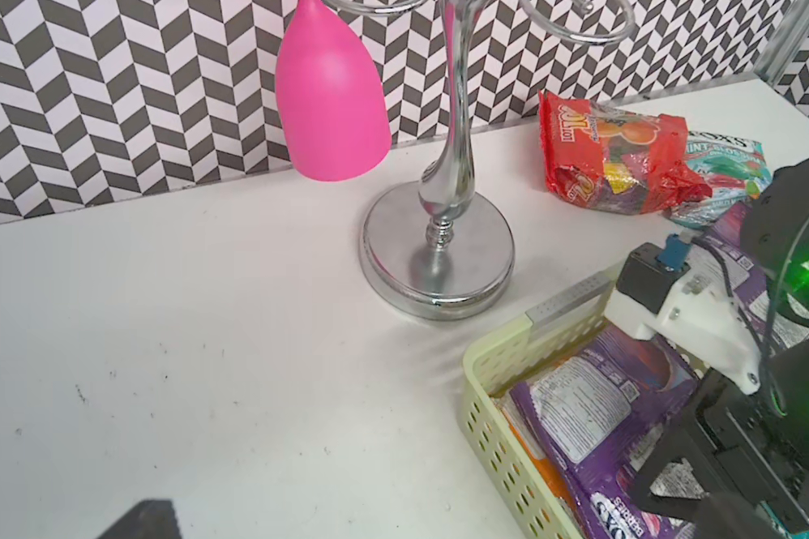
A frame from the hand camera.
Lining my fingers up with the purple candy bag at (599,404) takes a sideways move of 5.2 inches right.
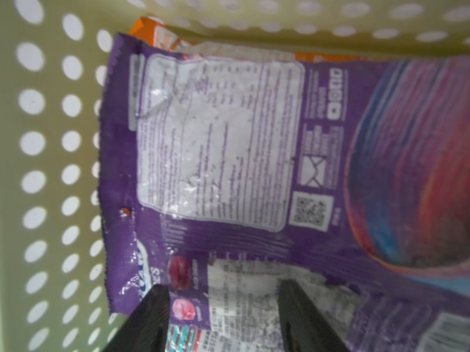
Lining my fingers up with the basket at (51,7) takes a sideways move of 2.3 inches left.
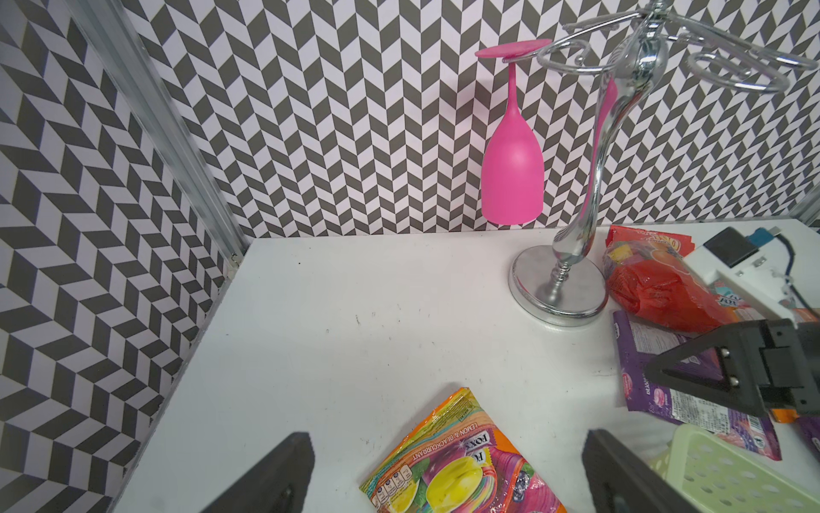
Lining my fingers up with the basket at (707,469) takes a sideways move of 9.4 inches right.
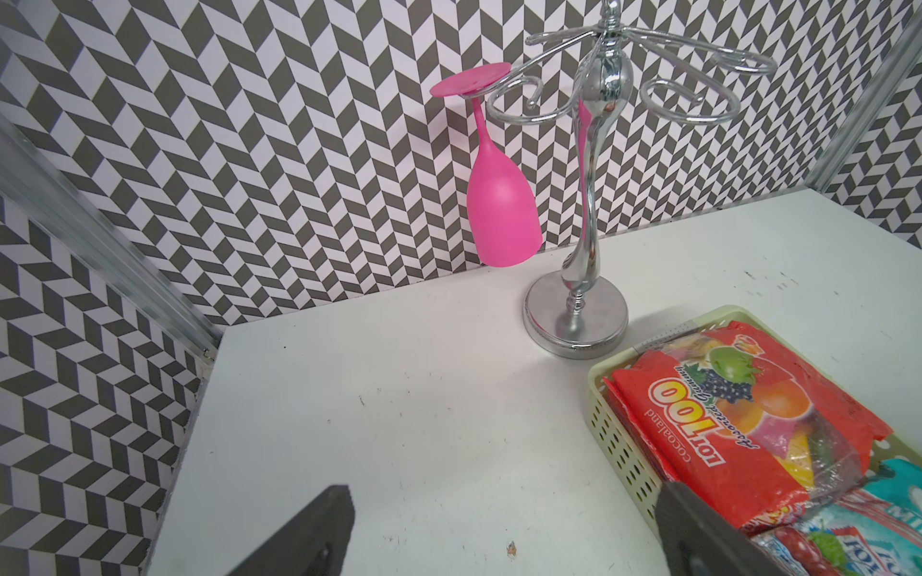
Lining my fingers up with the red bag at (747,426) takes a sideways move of 7.8 inches right.
